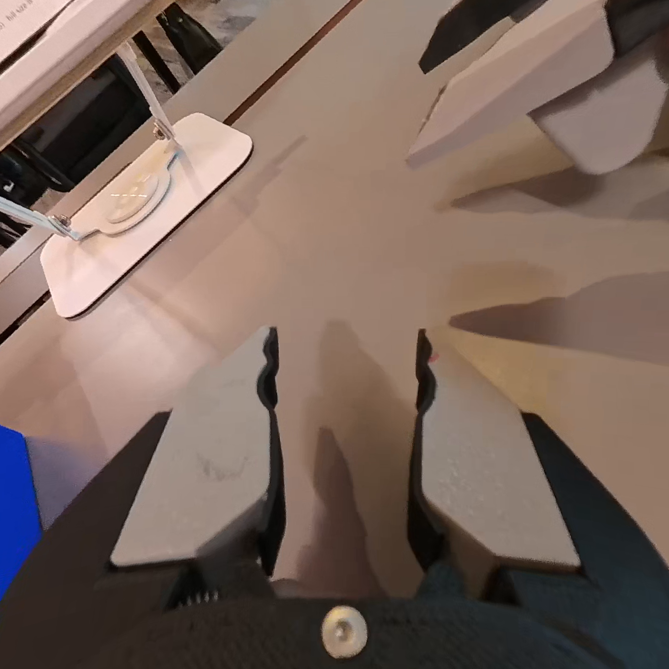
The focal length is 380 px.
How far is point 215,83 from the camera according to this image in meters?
0.473

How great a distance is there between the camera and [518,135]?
22.7 centimetres

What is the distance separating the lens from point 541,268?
0.579ft

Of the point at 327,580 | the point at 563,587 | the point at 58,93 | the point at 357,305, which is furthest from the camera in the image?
the point at 58,93

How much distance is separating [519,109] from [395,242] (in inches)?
4.27

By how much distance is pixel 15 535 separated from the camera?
20.8cm

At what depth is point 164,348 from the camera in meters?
0.263

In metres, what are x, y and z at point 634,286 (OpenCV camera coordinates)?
(0.124, -0.019, 0.154)

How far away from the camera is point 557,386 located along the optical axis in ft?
0.482

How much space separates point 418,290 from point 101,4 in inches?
9.11

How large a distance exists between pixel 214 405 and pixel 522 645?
75 millimetres

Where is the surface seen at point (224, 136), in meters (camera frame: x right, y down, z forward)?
(-0.100, -0.183, 0.380)

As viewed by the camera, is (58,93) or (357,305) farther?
(58,93)

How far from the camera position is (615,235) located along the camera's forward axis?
169 millimetres

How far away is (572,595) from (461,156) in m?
0.239

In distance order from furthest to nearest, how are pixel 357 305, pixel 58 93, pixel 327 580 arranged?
pixel 58 93 → pixel 357 305 → pixel 327 580

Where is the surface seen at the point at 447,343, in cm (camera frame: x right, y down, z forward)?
(5.4, 0.5, 17.7)

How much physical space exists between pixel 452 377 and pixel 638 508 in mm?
82

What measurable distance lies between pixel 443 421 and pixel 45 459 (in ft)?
0.918

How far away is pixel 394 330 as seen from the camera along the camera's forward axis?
0.635 ft

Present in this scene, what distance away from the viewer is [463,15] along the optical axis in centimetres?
16.6

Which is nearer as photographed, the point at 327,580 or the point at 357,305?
the point at 327,580
